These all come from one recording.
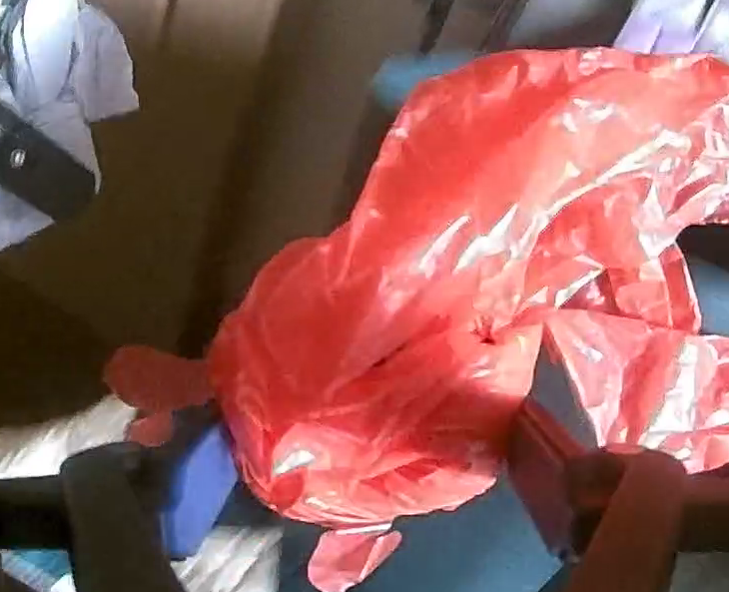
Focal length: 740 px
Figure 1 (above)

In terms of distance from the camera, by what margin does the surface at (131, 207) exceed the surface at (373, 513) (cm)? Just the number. 84.2
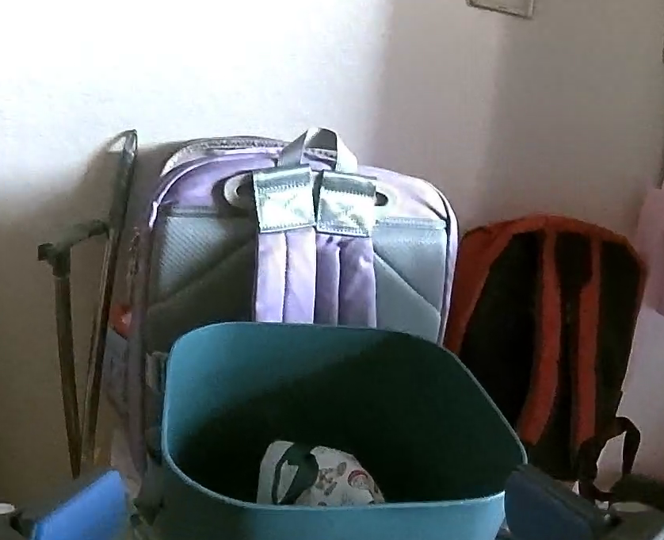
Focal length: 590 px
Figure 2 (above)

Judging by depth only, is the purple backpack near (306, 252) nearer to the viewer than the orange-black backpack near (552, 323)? yes
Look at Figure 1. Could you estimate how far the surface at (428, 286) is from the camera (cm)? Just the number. 11.8
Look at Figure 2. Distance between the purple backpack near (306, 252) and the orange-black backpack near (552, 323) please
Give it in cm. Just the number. 35.2
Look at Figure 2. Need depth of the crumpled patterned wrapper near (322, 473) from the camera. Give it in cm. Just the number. 42.1
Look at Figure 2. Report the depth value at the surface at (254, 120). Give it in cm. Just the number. 66.4
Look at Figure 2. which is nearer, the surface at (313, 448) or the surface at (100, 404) surface at (313, 448)
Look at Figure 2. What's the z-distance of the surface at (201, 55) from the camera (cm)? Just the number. 63.1
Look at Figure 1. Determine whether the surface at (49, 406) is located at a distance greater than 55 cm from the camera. yes
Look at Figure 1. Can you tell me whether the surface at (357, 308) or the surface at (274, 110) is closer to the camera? surface at (357, 308)
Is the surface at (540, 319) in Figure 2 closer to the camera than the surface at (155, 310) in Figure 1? yes
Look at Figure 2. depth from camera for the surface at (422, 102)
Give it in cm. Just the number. 68.0
